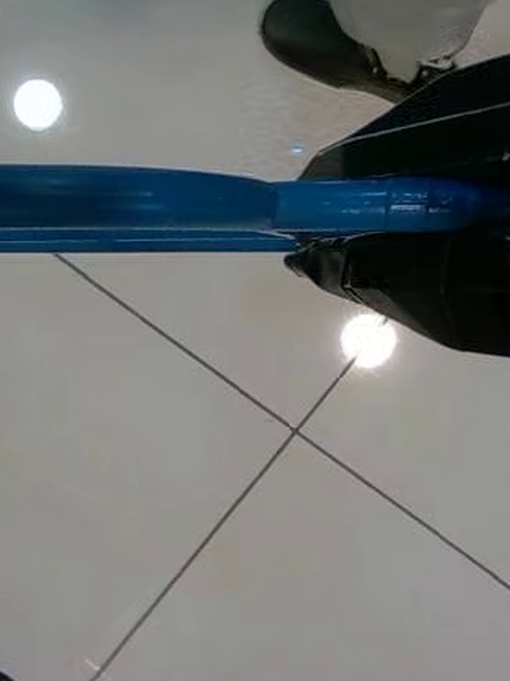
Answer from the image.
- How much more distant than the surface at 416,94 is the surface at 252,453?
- 23.1 inches
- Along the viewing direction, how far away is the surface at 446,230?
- 2.8 inches
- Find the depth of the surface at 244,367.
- 24.9 inches
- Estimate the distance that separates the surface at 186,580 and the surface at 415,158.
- 27.2 inches
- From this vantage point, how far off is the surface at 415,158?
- 2.8 inches
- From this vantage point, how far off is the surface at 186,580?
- 27.6 inches
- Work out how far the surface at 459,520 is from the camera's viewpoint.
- 26.9 inches
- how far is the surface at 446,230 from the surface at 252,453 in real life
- 23.7 inches
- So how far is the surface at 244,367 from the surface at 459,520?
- 10.7 inches
